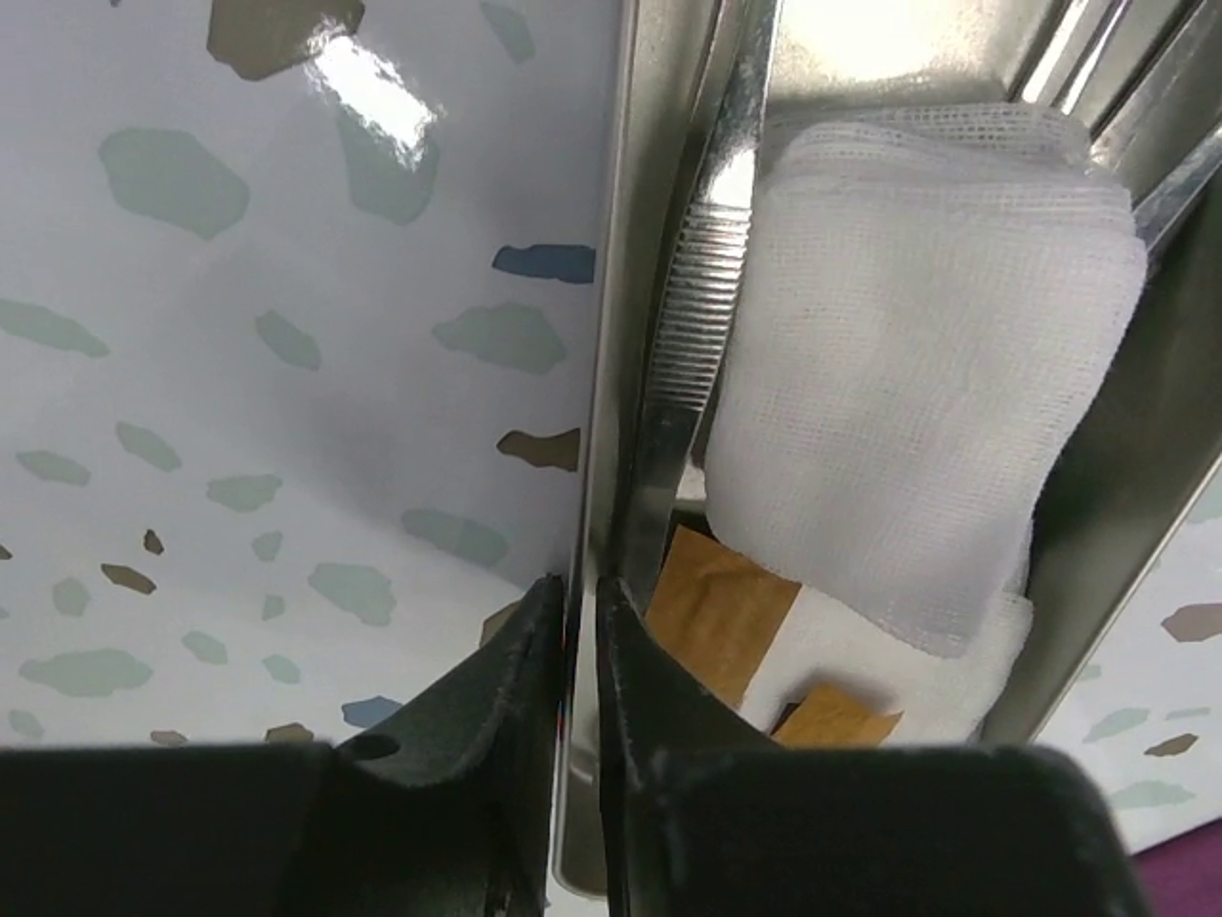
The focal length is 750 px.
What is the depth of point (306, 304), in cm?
11.6
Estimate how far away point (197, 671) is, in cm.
16.4
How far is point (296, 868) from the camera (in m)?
0.035
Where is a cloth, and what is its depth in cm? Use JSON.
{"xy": [948, 268], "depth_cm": 9.3}
